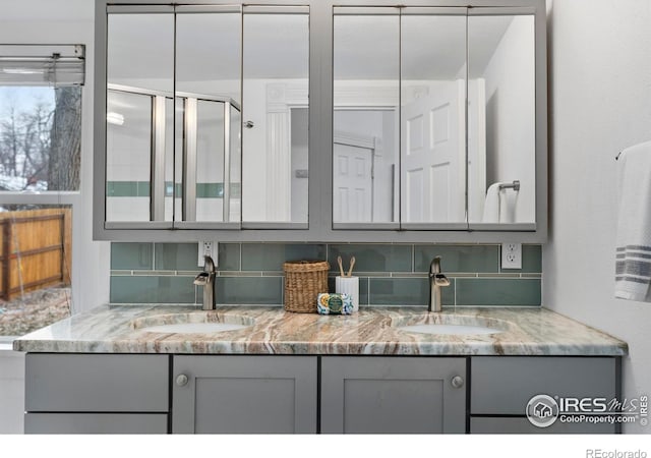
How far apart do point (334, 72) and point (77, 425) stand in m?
1.51

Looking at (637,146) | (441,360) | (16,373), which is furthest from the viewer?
(16,373)

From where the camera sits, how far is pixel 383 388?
1.42 metres

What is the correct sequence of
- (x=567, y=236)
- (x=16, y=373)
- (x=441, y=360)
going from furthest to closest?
1. (x=16, y=373)
2. (x=567, y=236)
3. (x=441, y=360)

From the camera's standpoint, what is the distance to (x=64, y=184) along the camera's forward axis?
219cm

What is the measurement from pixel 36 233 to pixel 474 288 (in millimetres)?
1984

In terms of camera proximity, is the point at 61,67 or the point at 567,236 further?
the point at 61,67

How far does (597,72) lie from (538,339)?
2.80 ft

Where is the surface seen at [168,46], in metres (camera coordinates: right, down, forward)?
(-0.63, -0.74, 1.93)

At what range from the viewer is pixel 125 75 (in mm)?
1927

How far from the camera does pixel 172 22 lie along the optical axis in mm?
1930

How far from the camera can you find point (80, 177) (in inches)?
85.8

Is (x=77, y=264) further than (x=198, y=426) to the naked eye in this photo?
Yes

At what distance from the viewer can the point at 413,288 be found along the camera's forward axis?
2.04 metres

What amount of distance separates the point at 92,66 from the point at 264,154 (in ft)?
3.09

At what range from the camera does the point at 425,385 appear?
1.42m

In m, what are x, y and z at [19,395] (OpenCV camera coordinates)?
(-1.34, 0.73, 2.11)

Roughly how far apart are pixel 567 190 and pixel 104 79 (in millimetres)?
1839

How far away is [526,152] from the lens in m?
1.89

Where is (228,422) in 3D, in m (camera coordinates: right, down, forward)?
(-0.29, 0.58, 1.42)

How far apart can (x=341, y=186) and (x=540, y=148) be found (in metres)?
0.79

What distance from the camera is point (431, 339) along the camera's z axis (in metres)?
1.46
